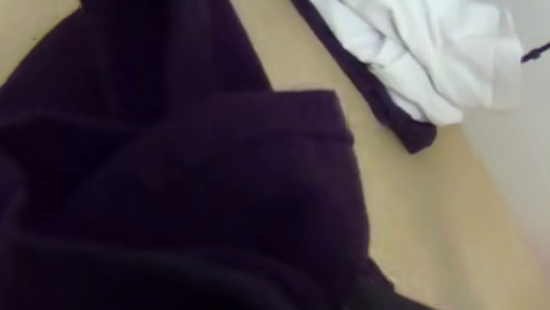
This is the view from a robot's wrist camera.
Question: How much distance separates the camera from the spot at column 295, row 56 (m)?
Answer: Approximately 0.470 m.

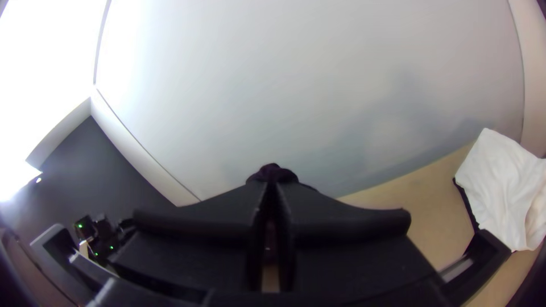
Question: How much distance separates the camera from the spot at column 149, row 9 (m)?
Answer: Approximately 0.499 m.

